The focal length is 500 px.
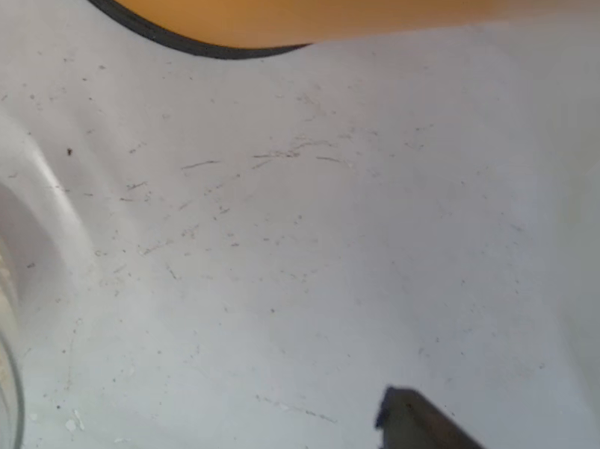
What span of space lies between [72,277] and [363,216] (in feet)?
0.51

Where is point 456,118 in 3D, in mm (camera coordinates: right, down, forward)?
(81, -57, 314)

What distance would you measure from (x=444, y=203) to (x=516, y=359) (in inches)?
4.64

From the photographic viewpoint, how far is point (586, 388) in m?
0.43

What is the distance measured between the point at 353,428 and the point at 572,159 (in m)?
0.20

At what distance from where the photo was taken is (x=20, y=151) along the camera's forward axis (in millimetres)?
189

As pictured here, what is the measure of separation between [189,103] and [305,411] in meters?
0.17

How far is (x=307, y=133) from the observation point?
0.867ft

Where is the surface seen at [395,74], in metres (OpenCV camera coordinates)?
(0.047, -0.075, 0.284)

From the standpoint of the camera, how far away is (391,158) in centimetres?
29.6

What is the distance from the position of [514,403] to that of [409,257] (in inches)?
5.19

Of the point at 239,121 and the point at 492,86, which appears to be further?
the point at 492,86

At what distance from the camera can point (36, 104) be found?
188mm

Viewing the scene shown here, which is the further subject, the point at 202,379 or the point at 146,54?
the point at 202,379

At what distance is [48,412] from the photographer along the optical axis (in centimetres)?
22.5

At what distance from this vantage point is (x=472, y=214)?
13.26 inches

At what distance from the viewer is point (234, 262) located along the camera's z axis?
260 mm

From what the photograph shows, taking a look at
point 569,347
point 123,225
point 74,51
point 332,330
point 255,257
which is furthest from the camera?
point 569,347

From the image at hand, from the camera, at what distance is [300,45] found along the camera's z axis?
0.24 m

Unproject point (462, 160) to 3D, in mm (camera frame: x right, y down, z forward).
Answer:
(85, -36, 324)

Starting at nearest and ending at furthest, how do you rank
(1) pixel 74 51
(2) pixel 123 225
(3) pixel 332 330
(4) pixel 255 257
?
(1) pixel 74 51
(2) pixel 123 225
(4) pixel 255 257
(3) pixel 332 330

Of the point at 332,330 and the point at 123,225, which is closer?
the point at 123,225

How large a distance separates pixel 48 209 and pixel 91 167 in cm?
2.6
